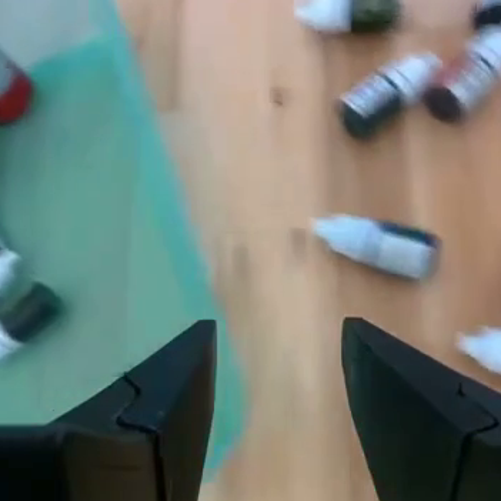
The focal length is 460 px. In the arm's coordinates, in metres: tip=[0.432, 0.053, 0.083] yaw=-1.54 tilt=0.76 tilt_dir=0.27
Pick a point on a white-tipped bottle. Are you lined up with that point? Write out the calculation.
White-tipped bottle: pixel (390, 247)
Spot straight below the gripper: (312, 386)
Offset right in the image ≈ 0.034 m
Offset up in the image ≈ 0.048 m
Image right, in the arm's axes = (cos(yaw), sin(yaw)) = (cos(-1.54), sin(-1.54)) = (0.031, -1.000)
Image up, in the arm's axes = (-sin(yaw), cos(yaw)) = (1.000, 0.031)
Move = offset right * image right + offset up * image up = 0.034 * (0.031, -1.000) + 0.048 * (1.000, 0.031) = (0.049, -0.033) m
Target = tip + move = (0.432, 0.053) + (0.049, -0.033) = (0.481, 0.020) m
Distance to move = sqrt(0.049^2 + (-0.033)^2) = 0.059 m
Lined up (within 0.02 m)? 0.059 >= 0.02, so no
